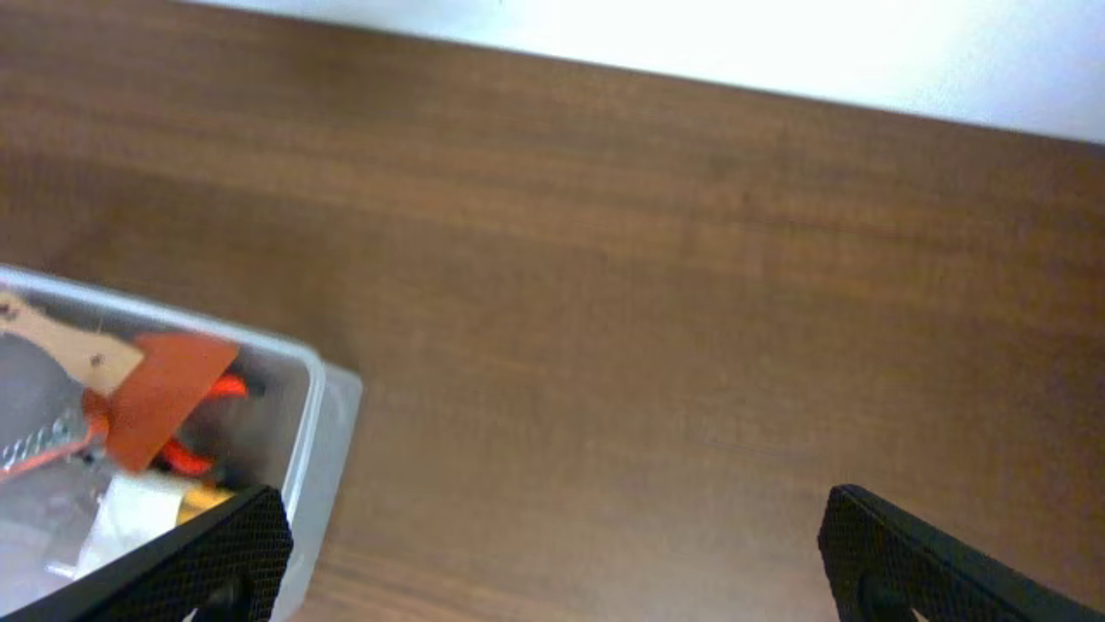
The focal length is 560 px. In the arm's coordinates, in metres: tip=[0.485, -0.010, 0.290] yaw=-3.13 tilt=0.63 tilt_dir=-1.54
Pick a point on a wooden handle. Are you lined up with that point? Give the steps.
Wooden handle: at (97, 360)
Where the gripper would land, going straight down: (553, 444)
Offset right in the picture ≈ -0.314 m
Offset up in the picture ≈ 0.053 m
Picture right, in the arm's axes = (cos(yaw), sin(yaw)) = (cos(-3.13), sin(-3.13)) = (-1.000, -0.012)
Picture up, in the arm's axes = (-sin(yaw), cos(yaw)) = (0.012, -1.000)
Move = offset right × picture right + offset up × picture up = -0.314 × (-1.000, -0.012) + 0.053 × (0.012, -1.000) = (0.315, -0.049) m
Target = tip + move = (0.485, -0.010) + (0.315, -0.049) = (0.800, -0.059) m
Length of the move = √(0.315² + (-0.049)²) = 0.319 m
Lined up (within 0.02 m)? 0.319 ≥ 0.02, so no
